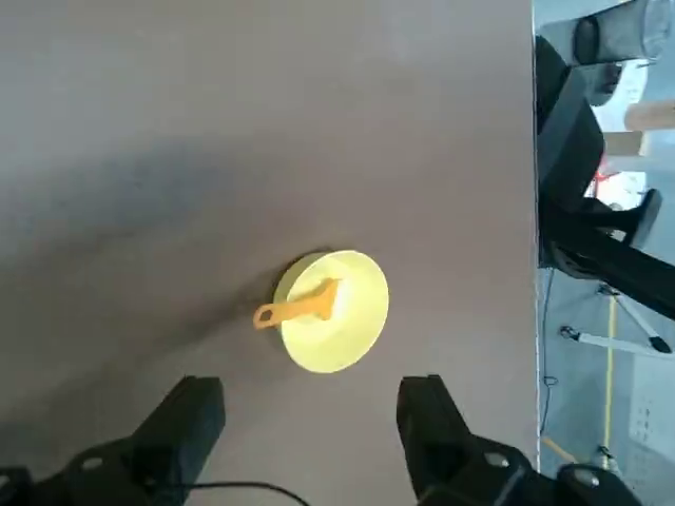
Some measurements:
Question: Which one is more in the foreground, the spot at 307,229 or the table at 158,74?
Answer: The table at 158,74 is the nearer one.

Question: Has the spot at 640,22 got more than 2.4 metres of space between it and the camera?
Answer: nope

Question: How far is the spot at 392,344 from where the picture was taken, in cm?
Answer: Depth: 49.3 centimetres.

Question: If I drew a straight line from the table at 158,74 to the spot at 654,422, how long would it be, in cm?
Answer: Somewhere around 275.7 centimetres.

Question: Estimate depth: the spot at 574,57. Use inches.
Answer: Estimated at 70.6 inches.

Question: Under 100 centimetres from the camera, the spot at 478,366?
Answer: yep

